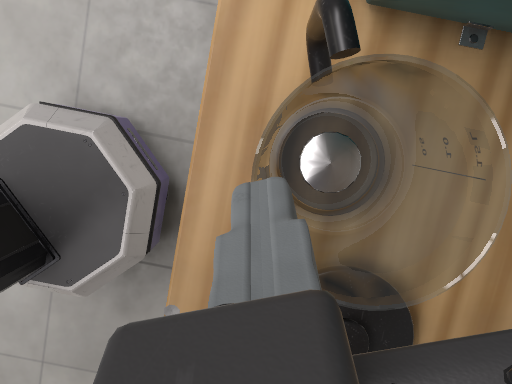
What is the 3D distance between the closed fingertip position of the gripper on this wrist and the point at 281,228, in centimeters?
3.7

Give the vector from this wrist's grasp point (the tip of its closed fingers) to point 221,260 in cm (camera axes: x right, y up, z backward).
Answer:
(-1.4, -1.1, 4.3)

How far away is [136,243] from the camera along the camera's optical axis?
1.10 meters

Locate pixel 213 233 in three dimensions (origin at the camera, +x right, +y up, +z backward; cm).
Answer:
(-4.5, -4.4, -44.5)

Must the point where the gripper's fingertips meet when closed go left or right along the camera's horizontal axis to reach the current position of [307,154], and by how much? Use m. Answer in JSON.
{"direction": "right", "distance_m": 0.045}

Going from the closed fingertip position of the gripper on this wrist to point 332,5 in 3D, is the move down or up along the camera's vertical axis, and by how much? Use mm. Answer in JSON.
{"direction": "up", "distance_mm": 112}

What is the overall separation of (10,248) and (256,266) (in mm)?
1009

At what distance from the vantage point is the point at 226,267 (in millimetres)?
113

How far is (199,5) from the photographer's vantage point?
1.22m

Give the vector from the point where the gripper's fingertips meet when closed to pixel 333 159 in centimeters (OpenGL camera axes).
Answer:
(6.9, 3.8, -24.1)

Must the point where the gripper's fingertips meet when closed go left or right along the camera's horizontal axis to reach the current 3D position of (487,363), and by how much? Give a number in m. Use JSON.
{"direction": "right", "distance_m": 0.031}

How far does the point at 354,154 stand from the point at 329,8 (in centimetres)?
18.5

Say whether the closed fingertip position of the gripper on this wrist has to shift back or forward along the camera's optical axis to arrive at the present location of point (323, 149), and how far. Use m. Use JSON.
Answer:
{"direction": "forward", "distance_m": 0.241}

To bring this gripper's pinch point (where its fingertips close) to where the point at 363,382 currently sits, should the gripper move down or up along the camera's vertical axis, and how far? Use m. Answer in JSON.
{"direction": "down", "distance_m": 0.022}

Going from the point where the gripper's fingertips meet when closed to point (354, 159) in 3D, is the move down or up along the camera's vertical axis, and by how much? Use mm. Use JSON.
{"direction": "up", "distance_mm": 38}

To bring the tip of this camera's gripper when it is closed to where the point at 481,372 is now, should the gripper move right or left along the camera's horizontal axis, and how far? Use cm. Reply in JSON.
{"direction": "right", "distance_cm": 2.9}

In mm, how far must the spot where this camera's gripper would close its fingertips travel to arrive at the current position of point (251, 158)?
278

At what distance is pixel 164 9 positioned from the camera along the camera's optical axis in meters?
1.23

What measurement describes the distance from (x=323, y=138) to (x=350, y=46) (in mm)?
168

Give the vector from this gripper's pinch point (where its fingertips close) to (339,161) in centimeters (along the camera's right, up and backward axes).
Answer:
(7.5, 3.6, -24.1)
